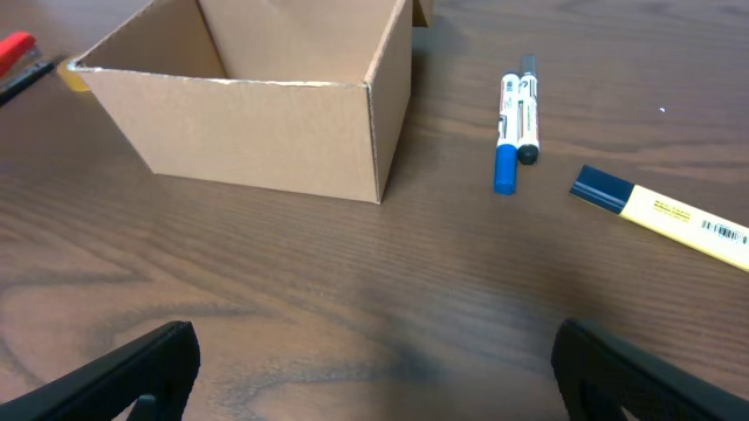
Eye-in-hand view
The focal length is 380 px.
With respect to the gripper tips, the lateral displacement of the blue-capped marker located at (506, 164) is 9.5 centimetres right.
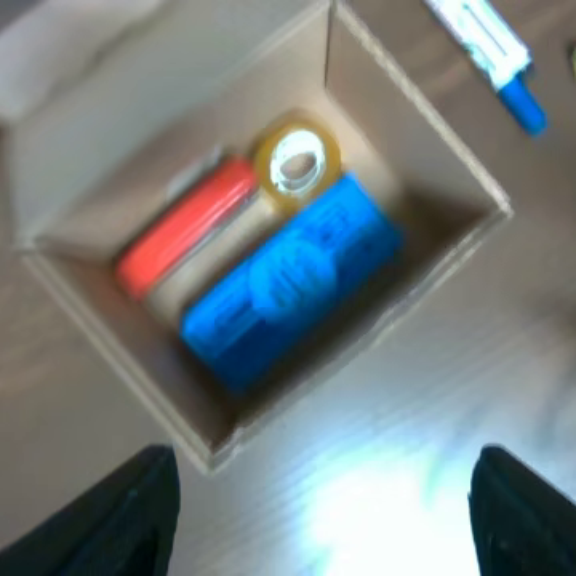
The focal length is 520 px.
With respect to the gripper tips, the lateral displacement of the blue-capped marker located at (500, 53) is 11.7 centimetres right.
